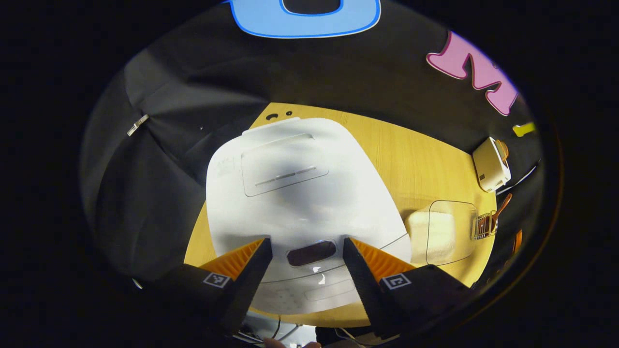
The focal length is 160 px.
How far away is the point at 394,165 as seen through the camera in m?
0.434

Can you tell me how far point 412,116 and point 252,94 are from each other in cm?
56.6

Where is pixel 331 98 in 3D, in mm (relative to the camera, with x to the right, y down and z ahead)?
(75, -291, 441)

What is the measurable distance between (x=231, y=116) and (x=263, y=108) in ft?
0.474

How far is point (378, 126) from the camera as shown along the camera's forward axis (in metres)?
0.492

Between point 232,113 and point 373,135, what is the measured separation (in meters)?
0.566

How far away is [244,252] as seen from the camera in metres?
0.116

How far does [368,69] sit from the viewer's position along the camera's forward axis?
0.865 feet

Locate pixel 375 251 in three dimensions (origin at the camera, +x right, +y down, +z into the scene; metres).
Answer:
(0.060, 0.075, 0.116)

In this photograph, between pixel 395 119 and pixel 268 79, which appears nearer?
pixel 268 79

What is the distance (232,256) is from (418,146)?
0.628m

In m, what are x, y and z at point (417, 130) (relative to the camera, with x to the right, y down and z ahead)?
(0.412, -0.204, 0.455)

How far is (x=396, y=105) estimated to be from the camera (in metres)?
0.366

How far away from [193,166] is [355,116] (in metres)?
0.751

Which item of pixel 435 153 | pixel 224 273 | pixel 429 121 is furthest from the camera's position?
pixel 435 153

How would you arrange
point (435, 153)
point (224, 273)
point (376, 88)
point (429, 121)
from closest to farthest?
point (224, 273), point (376, 88), point (429, 121), point (435, 153)

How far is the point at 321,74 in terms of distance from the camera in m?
0.323

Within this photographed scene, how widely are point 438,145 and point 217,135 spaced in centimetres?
99.4

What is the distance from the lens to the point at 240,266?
9.2 cm

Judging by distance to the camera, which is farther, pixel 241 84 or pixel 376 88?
pixel 241 84

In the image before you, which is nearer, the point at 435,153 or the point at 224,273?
the point at 224,273

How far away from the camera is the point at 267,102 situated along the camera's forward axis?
1.761 feet

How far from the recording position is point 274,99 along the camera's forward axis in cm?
50.5
